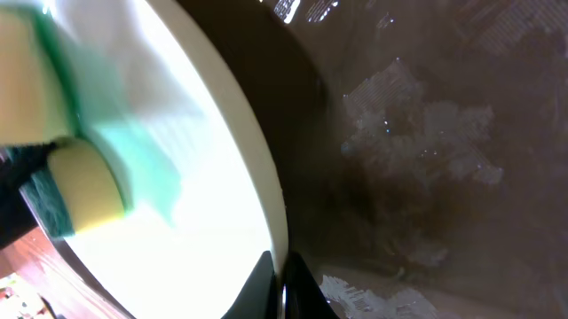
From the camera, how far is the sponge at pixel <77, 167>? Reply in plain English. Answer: That's 13.3cm.
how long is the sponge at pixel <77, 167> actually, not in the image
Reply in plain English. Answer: Around 4.3cm long.
